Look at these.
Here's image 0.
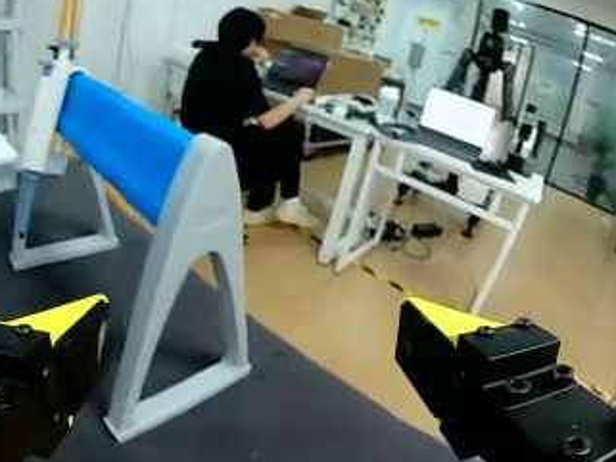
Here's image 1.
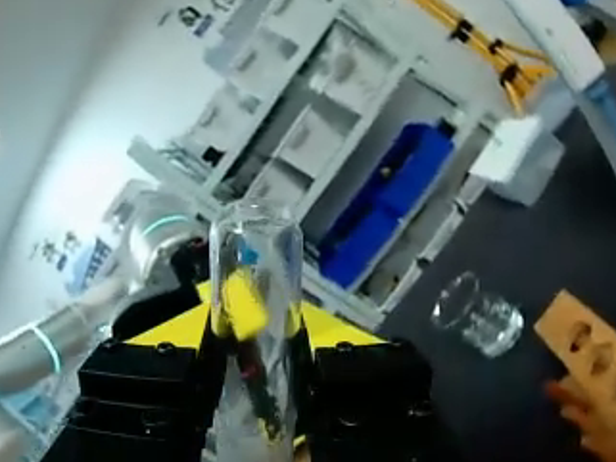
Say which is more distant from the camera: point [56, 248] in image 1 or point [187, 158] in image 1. Point [56, 248] in image 1.
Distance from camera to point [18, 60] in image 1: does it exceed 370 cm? No.
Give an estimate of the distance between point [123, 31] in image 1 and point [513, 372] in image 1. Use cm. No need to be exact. ~273 cm.
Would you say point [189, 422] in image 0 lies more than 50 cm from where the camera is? No.
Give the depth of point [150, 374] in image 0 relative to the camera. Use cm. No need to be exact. ~38 cm.
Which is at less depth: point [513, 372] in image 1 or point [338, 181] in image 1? Point [513, 372] in image 1.
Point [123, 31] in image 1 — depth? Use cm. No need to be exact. ~221 cm.
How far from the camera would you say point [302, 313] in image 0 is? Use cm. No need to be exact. ~174 cm.
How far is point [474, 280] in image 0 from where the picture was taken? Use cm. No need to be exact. ~229 cm.
